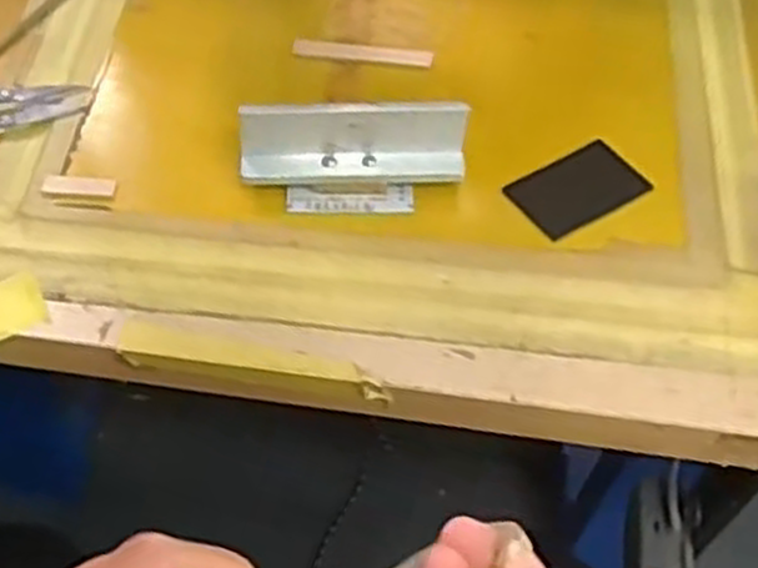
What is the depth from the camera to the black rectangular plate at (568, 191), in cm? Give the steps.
Opposite edges: (525, 219), (632, 165)
Real size parallel to the image plane ≈ 5.2 cm
Size in the image = √((632 − 525)² + (219 − 165)²) = 120 px
Focal length ≈ 970 px
Distance = focal length × real size ÷ size in the image = 970 × 5.2 ÷ 120 = 42.0 cm
